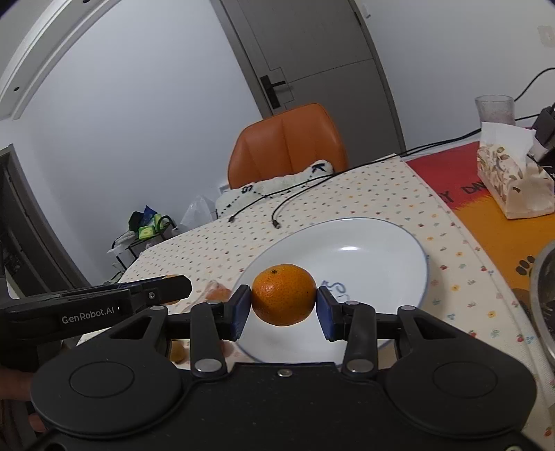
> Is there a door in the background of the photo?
Yes, there is a grey door with a dark handle in the background.
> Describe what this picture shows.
A black gripper holds an orange fruit over a white plate on a table with a spotted cover, with a brown chair and a grey door behind.
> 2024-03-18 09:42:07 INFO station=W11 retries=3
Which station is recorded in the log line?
Station W11
> Which lies at a shorter distance from the camera: pixel (429, 215) or pixel (368, 33)?
pixel (429, 215)
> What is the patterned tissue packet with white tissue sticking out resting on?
It is resting on the red and orange patterned cloth on the table.
> Please report the distance between the lens and the white plate at (382, 243). In millimeters, please.
278
> how much deeper in the frame is pixel (224, 189) than pixel (200, 332)
In millimeters, please.
1762
